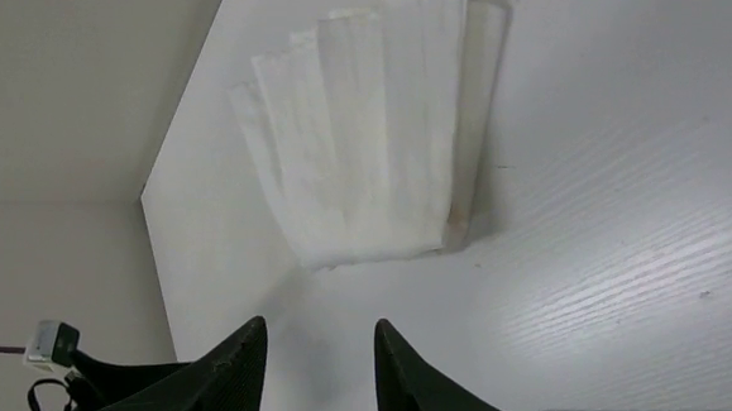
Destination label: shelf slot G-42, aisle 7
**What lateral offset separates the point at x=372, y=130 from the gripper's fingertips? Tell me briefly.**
3.2 cm right.

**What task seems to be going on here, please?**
Possibly picking up or folding fabric

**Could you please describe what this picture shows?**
A black two-fingered gripper is open above a white surface with a faint grain, where a pleated or folded white cloth-like item lies, and a small device with a cable is visible at the lower left.

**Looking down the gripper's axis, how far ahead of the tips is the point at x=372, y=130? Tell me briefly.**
Something like 27.8 cm.

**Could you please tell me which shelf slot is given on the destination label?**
The shelf slot given is G-42.

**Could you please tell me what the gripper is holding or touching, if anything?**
Nothing, it appears empty

